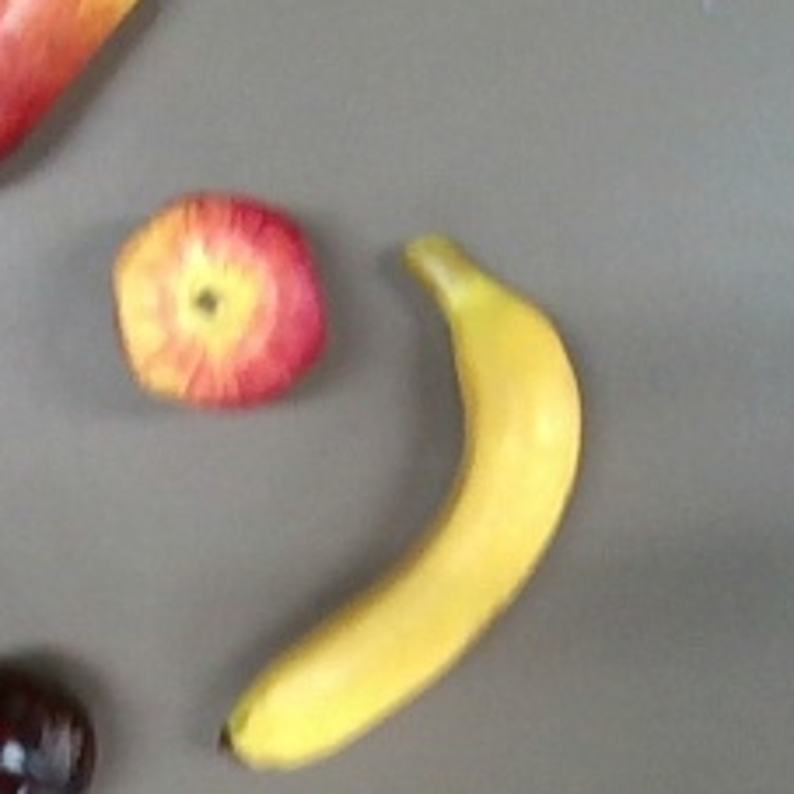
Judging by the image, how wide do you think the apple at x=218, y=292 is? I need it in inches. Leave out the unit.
2.5
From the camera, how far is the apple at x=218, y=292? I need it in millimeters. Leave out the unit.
416
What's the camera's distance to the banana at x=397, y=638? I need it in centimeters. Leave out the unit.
45.5
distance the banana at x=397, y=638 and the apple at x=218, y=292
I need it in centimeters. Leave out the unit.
13.2
